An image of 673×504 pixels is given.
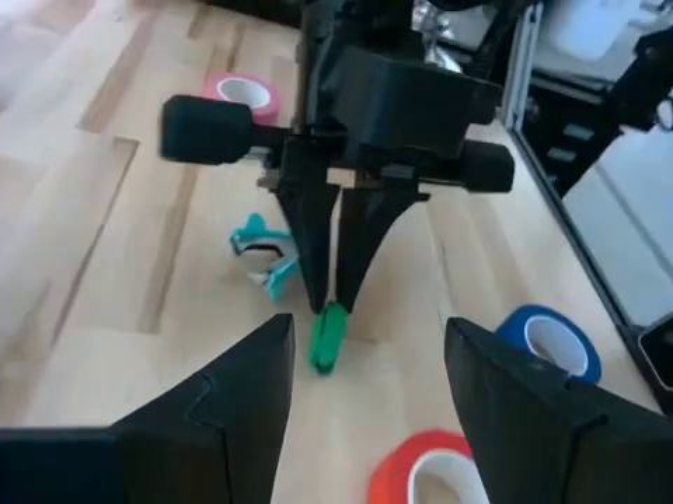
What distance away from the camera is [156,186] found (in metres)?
0.296

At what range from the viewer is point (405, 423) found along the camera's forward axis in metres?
0.235

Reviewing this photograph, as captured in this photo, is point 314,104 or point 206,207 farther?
point 206,207

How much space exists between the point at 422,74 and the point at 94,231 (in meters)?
0.200

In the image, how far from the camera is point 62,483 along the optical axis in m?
0.036

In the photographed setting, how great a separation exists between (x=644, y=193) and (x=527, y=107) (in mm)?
1478

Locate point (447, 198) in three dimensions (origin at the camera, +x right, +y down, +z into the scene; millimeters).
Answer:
(95, -46, 391)

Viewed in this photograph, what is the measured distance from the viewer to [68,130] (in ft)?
1.003

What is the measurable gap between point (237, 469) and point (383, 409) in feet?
0.602

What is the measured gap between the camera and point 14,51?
346mm

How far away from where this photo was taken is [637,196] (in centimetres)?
169.1

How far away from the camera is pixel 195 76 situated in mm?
400

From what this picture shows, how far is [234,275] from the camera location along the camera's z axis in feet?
0.877

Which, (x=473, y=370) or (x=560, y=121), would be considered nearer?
(x=473, y=370)

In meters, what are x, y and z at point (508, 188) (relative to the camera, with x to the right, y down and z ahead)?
(0.097, -0.036, 0.257)

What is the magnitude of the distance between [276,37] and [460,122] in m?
0.398

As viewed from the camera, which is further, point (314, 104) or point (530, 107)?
point (530, 107)

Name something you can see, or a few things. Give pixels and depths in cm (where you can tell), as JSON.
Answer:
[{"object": "pink roll", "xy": [244, 97]}, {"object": "red tape roll", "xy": [439, 469], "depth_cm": 21.0}]
